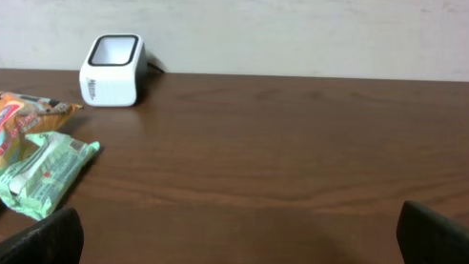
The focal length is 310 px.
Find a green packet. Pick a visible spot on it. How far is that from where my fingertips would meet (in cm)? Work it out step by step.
Where the fingertips would meet: at (233, 235), depth ≈ 9.5 cm
Green packet: at (30, 184), depth ≈ 30.0 cm
Forward = object depth - fingertip depth = 30.0 - 9.5 = 20.5 cm
Right of the fingertips ≈ -19.9 cm
Down from the fingertips ≈ 2.7 cm
Straight-line distance = √(forward² + right² + down²) = √(20.5² + (-19.9)² + 2.7²) = 28.7 cm
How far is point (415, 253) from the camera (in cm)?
8.6
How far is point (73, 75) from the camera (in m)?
0.612
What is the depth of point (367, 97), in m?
0.522
